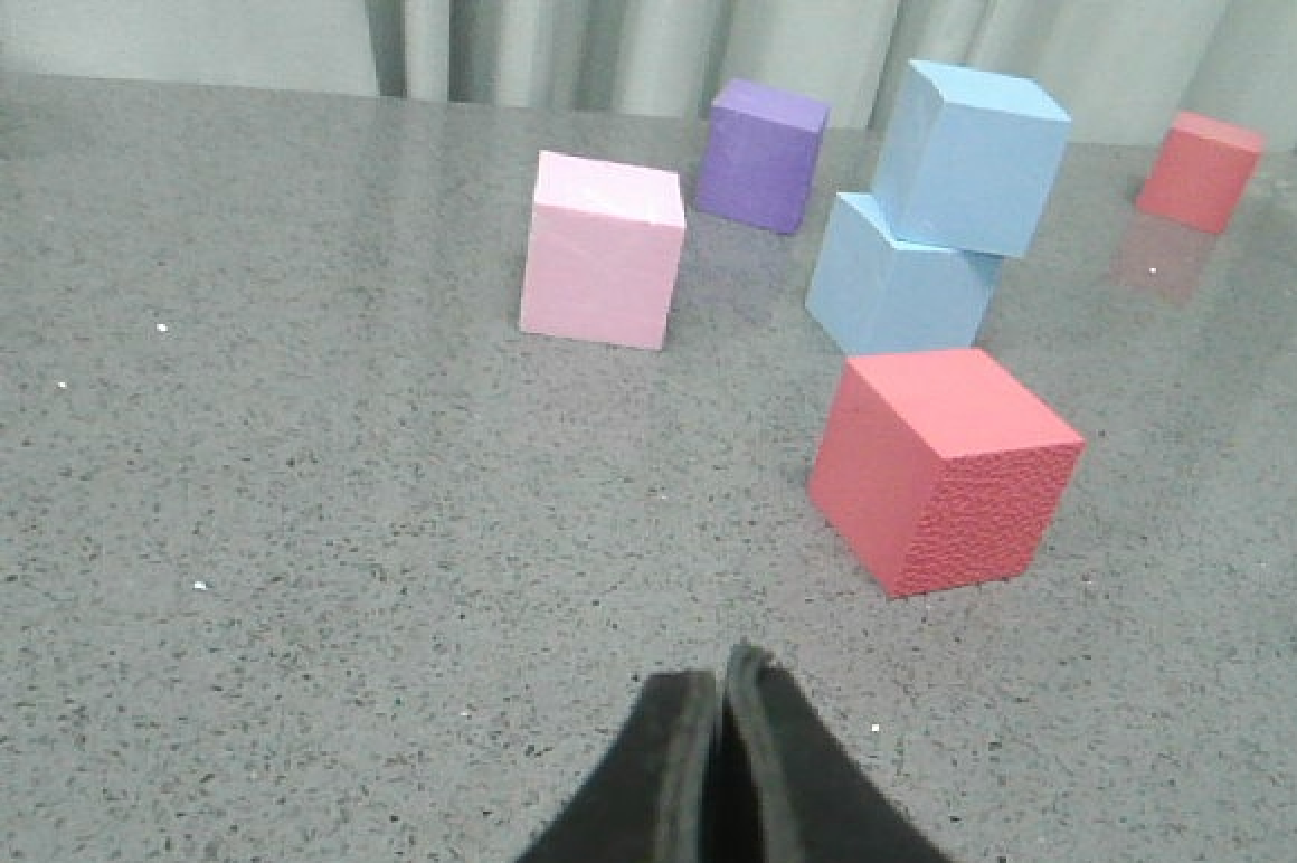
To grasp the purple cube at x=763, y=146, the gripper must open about 6.0 cm.
